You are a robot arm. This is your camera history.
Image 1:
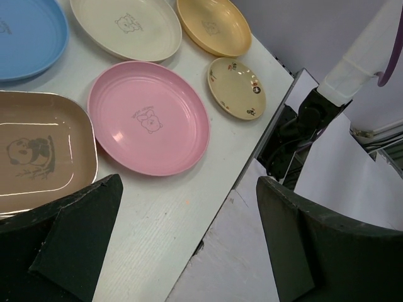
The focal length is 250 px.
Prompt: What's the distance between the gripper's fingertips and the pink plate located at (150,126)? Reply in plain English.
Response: roughly 271 mm

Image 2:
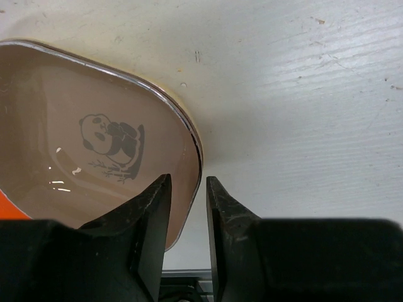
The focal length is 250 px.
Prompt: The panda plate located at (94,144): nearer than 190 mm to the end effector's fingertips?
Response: yes

